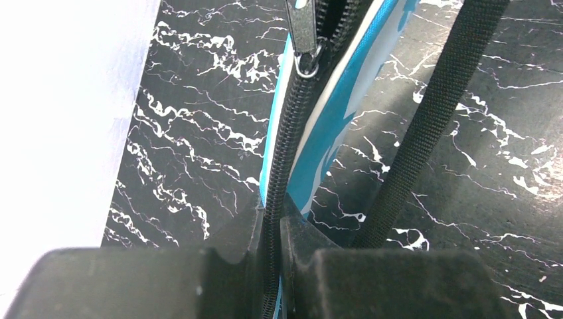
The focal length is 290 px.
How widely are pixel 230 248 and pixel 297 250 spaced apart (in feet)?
0.06

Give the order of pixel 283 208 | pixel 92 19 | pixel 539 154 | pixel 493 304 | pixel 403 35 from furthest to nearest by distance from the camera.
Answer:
pixel 92 19, pixel 403 35, pixel 539 154, pixel 283 208, pixel 493 304

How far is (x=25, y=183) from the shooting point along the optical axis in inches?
20.09

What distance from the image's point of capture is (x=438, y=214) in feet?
1.02

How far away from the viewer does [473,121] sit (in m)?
0.29

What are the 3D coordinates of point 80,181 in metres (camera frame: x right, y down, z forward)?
(-0.400, 0.038, 0.583)

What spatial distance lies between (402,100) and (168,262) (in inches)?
13.54

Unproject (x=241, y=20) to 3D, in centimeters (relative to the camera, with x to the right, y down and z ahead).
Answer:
(-5.3, -22.0, 44.6)

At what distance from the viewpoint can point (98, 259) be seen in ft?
0.11

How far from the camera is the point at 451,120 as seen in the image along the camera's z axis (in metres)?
0.30

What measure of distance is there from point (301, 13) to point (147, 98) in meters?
0.57

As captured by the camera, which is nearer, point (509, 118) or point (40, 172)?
point (509, 118)

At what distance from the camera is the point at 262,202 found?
119 millimetres

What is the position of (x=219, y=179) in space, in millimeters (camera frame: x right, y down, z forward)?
(-93, 28, 475)

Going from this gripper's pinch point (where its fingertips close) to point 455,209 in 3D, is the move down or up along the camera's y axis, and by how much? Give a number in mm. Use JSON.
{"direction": "down", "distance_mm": 31}

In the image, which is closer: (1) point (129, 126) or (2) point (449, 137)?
(2) point (449, 137)

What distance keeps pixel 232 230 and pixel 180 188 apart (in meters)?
0.46

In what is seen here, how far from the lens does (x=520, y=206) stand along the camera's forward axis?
0.27 meters

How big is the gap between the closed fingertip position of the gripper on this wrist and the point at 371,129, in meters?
0.24

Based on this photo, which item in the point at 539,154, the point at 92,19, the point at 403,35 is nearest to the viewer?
the point at 539,154

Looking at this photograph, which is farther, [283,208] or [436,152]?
[436,152]

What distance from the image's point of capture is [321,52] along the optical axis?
8.3cm

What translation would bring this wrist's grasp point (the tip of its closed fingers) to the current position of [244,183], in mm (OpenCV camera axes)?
(-47, 14, 298)

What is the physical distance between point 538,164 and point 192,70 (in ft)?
1.60

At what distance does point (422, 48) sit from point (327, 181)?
0.19 m

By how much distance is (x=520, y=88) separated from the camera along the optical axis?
272mm

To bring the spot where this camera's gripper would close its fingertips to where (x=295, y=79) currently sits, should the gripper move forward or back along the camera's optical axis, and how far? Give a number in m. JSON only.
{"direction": "back", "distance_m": 0.063}
